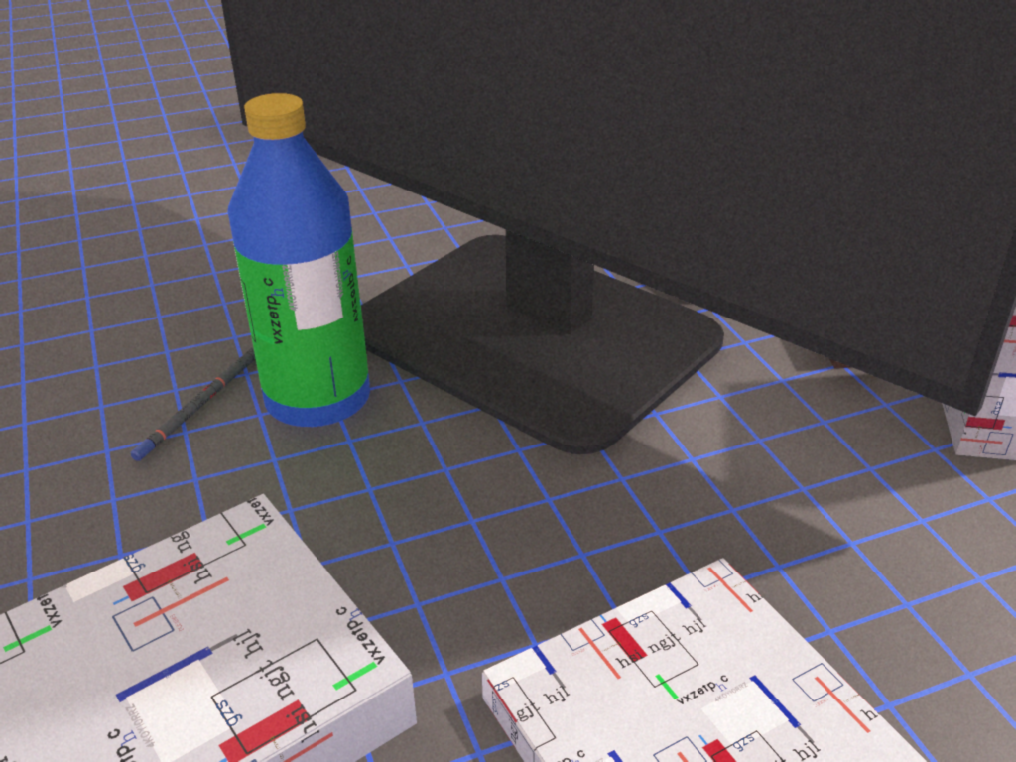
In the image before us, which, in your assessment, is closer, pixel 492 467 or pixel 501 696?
pixel 501 696

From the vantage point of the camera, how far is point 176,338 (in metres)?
0.721

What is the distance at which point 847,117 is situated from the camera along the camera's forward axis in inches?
19.34

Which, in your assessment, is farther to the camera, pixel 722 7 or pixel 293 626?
pixel 722 7

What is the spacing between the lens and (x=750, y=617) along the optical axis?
1.628ft

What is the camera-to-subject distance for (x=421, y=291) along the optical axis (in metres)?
0.747

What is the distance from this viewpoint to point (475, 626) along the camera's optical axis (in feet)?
1.703

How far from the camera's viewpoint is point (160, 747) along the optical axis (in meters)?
0.426

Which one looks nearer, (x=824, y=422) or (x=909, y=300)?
(x=909, y=300)

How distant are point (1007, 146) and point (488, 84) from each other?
0.297 metres

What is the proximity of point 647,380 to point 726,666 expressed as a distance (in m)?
0.227

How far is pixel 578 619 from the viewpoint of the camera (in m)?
0.522

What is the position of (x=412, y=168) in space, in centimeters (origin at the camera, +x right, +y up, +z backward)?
(-6.5, 14.4, -71.0)

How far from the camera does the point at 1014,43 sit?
0.429 m

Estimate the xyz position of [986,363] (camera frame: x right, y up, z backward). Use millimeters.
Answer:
(230, 8, -506)

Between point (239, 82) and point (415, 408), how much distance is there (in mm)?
312

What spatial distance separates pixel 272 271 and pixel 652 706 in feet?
0.996
